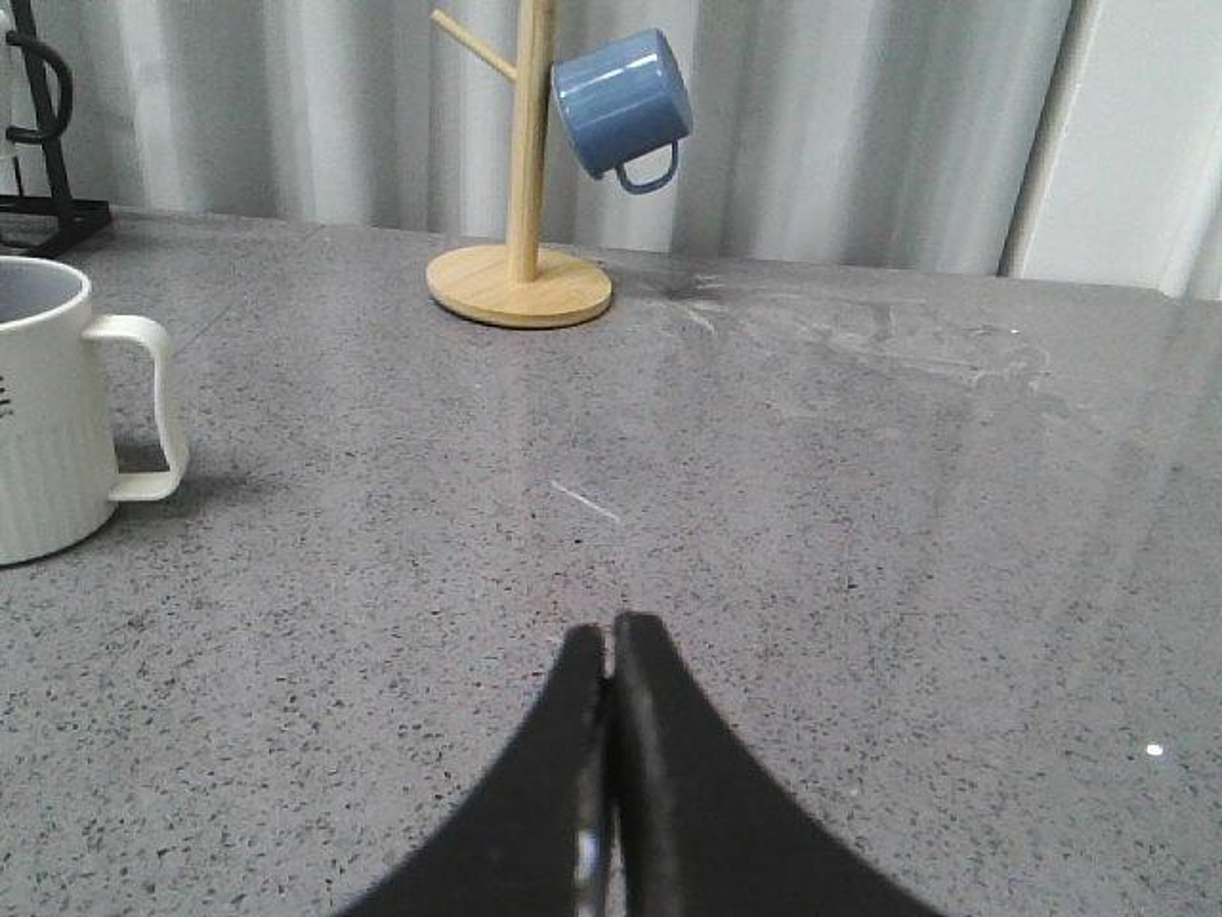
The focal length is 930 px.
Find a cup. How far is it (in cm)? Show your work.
Pixel: (621, 94)
Edge pixels: (571, 140), (685, 96)
Size in the image = sqrt((685 - 571)^2 + (140 - 96)^2) = 122 px
True size ≈ 7.3 cm
Distance = focal length * true size / size in the image = 930 * 7.3 / 122 = 55.6 cm
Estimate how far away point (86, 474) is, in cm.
35.2
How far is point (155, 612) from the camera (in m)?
0.330
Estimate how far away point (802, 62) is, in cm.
70.3
